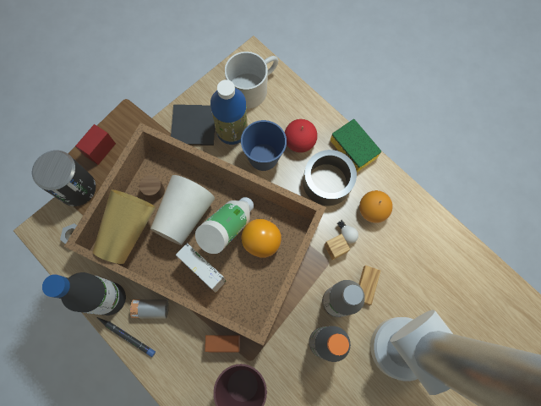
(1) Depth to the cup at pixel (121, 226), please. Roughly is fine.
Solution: ~30 inches
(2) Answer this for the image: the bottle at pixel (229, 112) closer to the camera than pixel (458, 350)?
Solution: no
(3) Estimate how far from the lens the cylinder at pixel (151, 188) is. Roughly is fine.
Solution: ~33 inches
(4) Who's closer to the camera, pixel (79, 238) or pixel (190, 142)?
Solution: pixel (79, 238)
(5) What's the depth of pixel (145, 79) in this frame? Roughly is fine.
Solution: ~68 inches
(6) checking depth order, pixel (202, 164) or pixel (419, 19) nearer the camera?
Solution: pixel (202, 164)
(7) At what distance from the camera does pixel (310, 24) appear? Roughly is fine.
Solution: ~71 inches
